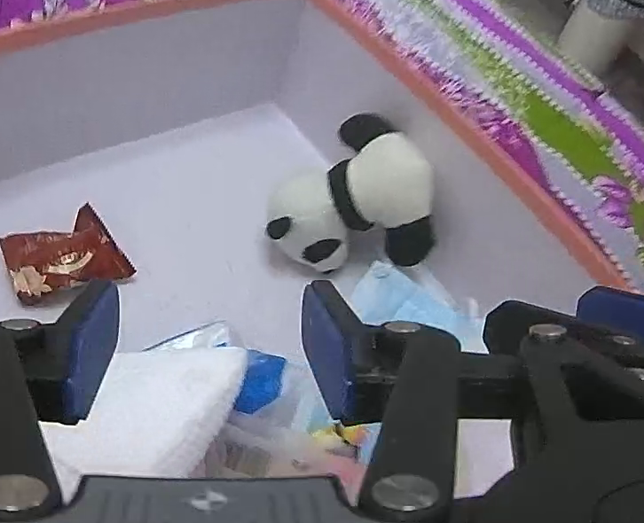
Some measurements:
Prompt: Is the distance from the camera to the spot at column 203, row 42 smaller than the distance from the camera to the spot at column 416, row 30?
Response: yes

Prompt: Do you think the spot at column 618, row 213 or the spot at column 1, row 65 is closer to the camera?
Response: the spot at column 1, row 65

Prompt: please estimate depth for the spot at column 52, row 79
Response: ~362 millimeters

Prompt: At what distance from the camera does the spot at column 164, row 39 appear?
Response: ~396 millimeters

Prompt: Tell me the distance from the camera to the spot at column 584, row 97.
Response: ~685 millimeters

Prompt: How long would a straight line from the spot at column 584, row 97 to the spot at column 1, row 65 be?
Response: ~598 millimeters

